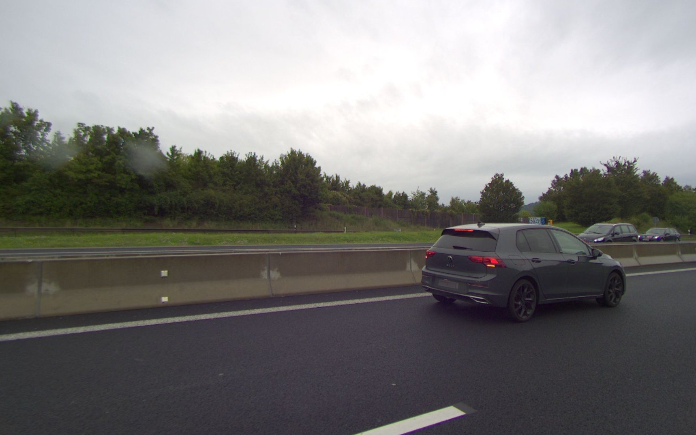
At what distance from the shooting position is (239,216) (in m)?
51.1

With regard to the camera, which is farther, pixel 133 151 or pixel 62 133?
pixel 133 151

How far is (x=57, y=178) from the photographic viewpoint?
3917 cm

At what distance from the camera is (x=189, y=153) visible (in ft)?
167

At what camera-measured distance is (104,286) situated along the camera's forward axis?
615cm

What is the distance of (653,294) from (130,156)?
158 ft

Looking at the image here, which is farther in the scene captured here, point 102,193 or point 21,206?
point 102,193

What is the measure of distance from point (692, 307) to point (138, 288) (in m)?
9.70

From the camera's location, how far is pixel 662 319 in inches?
250

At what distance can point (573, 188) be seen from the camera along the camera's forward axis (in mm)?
52469

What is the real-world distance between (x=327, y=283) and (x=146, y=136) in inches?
1845

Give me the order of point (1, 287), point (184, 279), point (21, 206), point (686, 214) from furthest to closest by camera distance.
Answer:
point (686, 214) → point (21, 206) → point (184, 279) → point (1, 287)

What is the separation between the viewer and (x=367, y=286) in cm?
842

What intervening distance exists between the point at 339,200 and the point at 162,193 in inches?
1246

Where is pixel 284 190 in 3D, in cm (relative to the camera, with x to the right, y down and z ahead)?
(-903, -361, 5619)

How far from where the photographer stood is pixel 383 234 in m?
31.9

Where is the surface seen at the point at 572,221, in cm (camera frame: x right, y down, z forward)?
(3202, 53, 5775)

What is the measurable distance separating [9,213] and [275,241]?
28912 millimetres

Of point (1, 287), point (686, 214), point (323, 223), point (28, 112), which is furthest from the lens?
point (686, 214)

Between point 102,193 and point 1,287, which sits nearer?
point 1,287

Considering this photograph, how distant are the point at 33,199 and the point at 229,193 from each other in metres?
20.4

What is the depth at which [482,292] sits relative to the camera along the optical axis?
5.65 m

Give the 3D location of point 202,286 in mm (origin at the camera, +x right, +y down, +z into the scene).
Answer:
(-2528, 1156, 6861)
